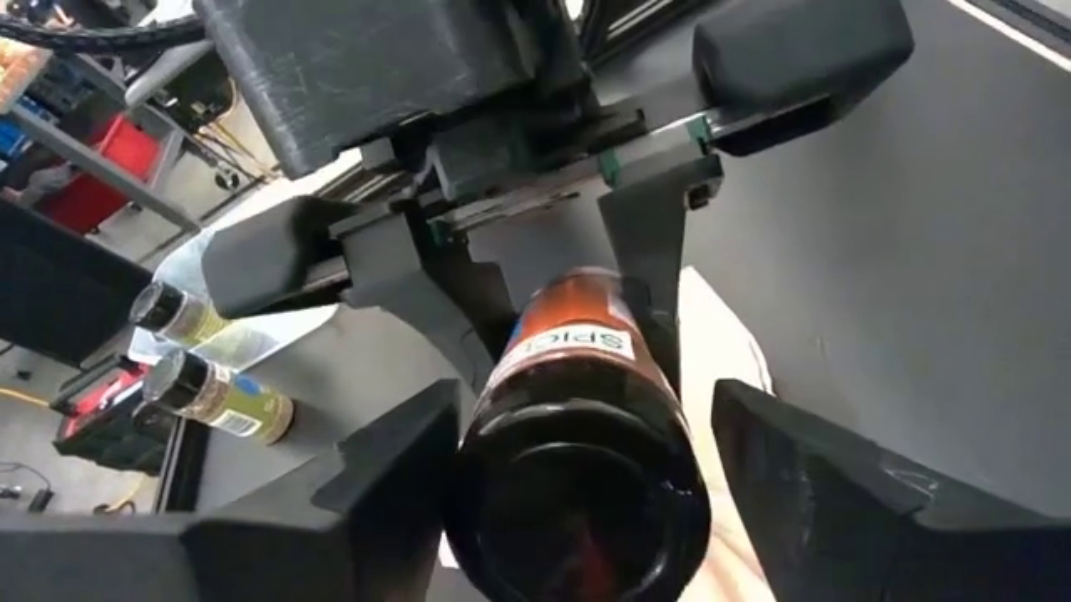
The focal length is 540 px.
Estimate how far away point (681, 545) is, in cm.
7.1
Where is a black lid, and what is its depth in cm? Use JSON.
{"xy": [158, 303], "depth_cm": 47.3}
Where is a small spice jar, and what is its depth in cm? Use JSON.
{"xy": [213, 395], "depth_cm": 41.6}
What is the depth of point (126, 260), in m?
2.32
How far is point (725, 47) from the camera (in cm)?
11.6
